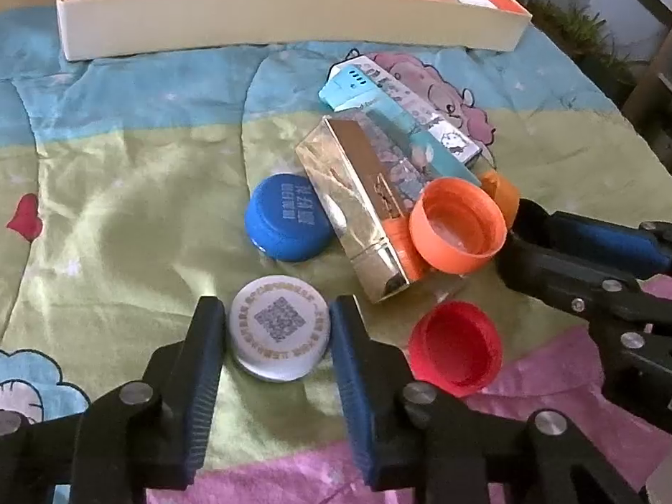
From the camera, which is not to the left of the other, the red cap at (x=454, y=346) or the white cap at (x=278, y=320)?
the red cap
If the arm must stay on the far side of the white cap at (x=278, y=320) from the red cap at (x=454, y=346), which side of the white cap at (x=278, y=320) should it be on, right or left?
left
